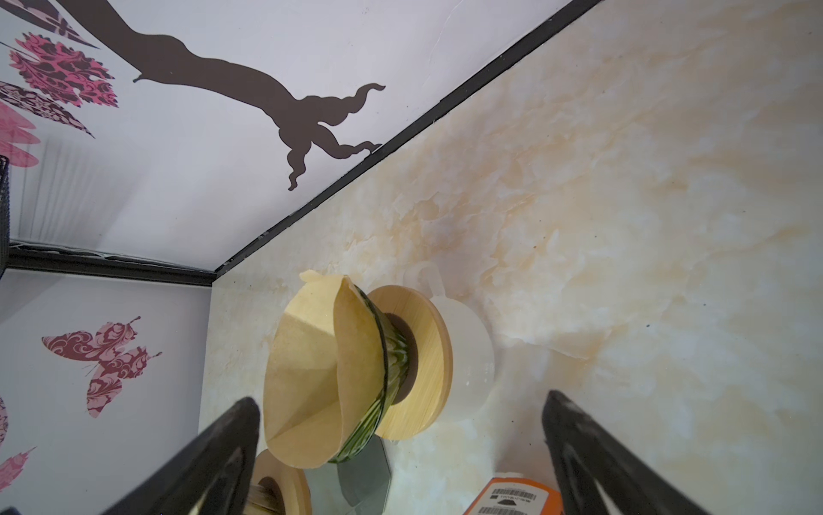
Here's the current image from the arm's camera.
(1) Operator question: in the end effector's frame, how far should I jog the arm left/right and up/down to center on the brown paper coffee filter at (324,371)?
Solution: 5.0 cm to the left, 7.3 cm down
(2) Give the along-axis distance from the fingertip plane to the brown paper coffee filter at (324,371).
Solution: 7.9 cm
